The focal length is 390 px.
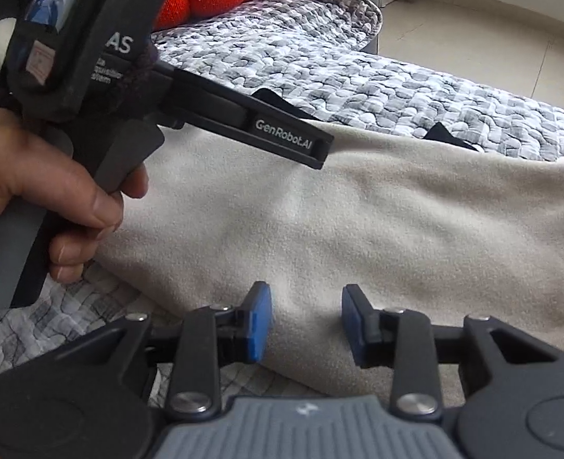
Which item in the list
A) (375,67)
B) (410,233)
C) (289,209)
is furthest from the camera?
(375,67)

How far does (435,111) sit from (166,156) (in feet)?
0.740

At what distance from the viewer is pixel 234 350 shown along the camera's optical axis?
0.304 ft

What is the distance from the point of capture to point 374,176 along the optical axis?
0.727 feet

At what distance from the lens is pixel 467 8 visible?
1674mm

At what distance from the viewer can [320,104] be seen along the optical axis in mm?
326

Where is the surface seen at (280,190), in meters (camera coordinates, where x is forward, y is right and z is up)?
(0.228, -0.001, 0.023)

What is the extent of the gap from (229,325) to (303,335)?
0.076 m

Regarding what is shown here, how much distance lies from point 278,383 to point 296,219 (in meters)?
0.088

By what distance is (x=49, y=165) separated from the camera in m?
0.126

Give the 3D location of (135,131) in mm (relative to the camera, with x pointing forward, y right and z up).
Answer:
(157, -65, 42)

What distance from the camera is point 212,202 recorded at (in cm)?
22.9

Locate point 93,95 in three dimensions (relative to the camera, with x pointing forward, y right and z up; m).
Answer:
(0.116, -0.066, 0.045)

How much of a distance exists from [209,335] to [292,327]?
0.094m

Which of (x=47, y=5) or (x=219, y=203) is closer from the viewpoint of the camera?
(x=47, y=5)

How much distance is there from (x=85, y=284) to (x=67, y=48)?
16.5 cm

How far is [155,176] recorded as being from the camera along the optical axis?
251 millimetres

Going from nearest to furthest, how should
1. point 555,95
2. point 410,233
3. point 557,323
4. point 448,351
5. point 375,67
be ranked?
point 448,351
point 557,323
point 410,233
point 375,67
point 555,95

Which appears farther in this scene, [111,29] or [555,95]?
[555,95]

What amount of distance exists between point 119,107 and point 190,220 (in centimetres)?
10.2

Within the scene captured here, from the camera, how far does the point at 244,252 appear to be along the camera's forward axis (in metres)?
0.202

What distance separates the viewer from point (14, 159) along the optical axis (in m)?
0.116

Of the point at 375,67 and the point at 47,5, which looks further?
the point at 375,67
